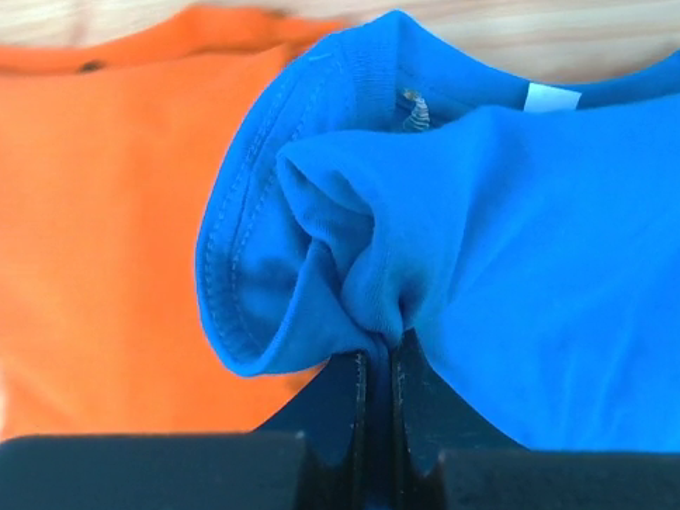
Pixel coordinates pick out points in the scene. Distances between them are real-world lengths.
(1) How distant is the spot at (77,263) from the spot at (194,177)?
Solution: Around 7.9 centimetres.
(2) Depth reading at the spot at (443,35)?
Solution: Maybe 24.7 centimetres.
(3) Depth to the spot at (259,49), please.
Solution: It's roughly 25.6 centimetres from the lens.
